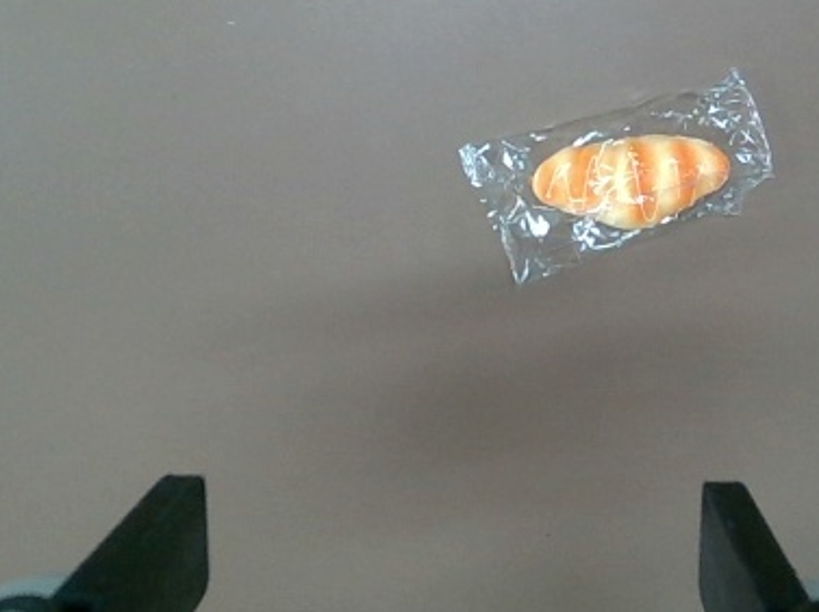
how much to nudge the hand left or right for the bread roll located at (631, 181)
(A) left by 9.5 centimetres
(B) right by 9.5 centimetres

B

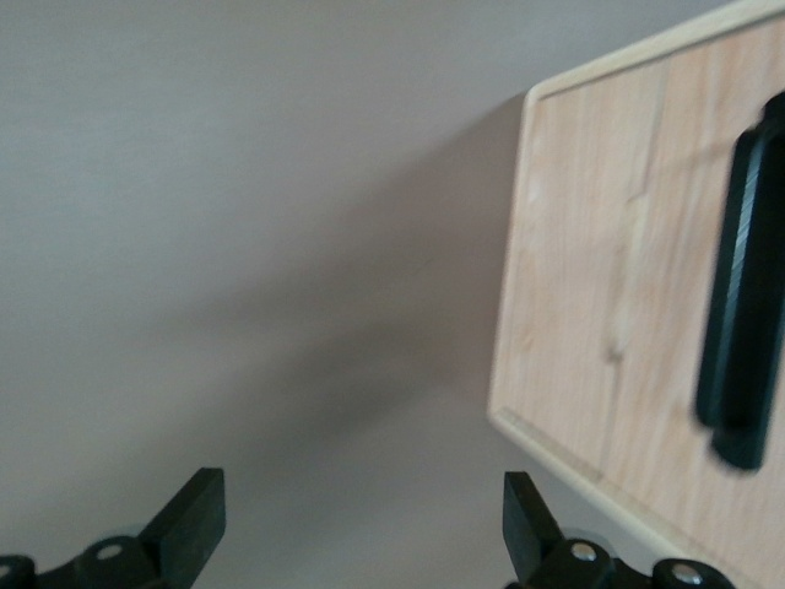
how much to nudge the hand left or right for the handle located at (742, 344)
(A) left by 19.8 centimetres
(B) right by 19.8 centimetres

B

